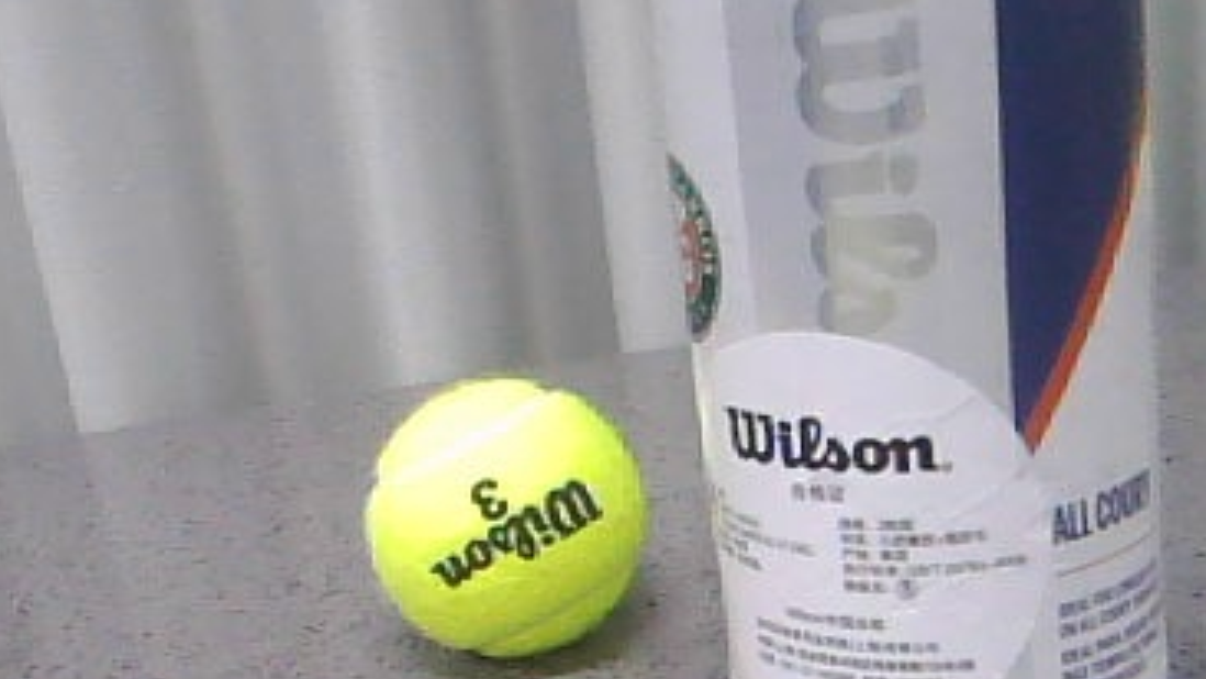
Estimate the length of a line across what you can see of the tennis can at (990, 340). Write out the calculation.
Actual size ≈ 6.9 cm
Opposite edges: (697, 349), (1155, 335)
Apparent size = √((1155 - 697)² + (349 - 335)²) = 458 px
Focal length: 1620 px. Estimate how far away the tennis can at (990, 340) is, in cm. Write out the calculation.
Distance = focal length · actual size / apparent size = 1620 · 6.9 / 458 = 24.4 cm
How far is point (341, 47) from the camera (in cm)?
62.7
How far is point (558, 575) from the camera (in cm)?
37.0
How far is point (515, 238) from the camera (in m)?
0.673
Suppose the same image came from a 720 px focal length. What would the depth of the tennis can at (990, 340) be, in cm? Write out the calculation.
Distance = focal length · actual size / apparent size = 720 · 6.9 / 458 = 10.8 cm
